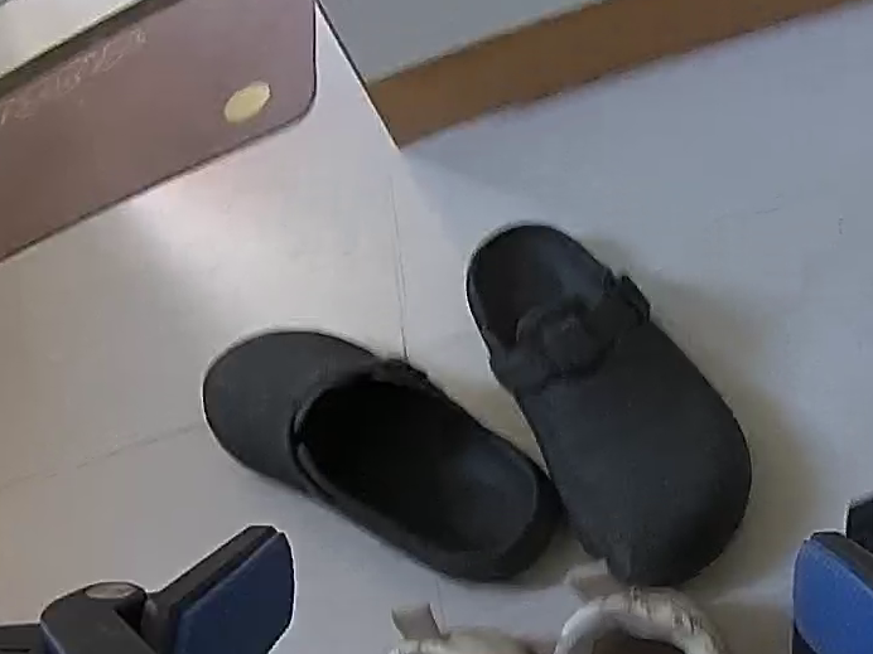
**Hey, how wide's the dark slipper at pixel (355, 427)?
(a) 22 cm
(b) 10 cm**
(b) 10 cm

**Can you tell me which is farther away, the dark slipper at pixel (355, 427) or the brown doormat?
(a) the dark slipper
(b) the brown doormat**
(b) the brown doormat

